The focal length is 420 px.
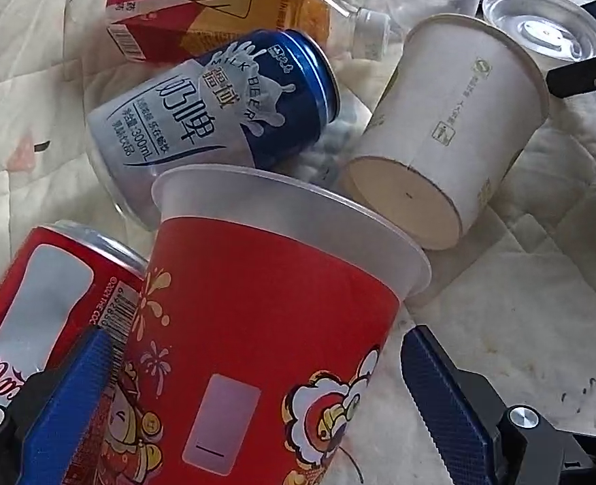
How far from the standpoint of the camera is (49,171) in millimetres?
229

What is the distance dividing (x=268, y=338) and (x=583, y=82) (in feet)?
0.720

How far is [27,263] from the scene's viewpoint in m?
0.121

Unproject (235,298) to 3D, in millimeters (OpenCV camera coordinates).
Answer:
(-14, 12, 92)

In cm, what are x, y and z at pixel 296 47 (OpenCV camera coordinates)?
(0.1, -8.6, 17.3)

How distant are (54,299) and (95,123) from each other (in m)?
0.079

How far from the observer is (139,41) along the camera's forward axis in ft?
0.789

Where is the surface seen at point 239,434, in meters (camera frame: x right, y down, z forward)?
(-0.012, 0.042, 0.085)

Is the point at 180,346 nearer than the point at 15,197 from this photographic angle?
Yes

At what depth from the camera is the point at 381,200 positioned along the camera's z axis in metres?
0.158

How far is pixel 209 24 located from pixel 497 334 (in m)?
0.216

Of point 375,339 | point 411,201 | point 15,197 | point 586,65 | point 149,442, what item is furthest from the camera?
point 15,197

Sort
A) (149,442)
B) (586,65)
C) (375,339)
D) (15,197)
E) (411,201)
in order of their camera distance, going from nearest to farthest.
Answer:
1. (149,442)
2. (375,339)
3. (411,201)
4. (586,65)
5. (15,197)

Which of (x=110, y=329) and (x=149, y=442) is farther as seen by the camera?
(x=110, y=329)

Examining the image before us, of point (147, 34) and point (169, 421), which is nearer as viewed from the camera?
point (169, 421)

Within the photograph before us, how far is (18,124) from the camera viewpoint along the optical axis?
0.743 ft

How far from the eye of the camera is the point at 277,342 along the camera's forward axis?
3.58 inches

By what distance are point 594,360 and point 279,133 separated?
167 millimetres

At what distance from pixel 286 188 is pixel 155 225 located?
10.3 cm

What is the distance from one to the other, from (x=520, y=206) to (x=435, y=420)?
0.125 meters

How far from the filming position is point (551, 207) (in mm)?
175

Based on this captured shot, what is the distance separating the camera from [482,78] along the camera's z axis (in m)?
0.142

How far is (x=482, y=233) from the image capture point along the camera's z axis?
0.174 m
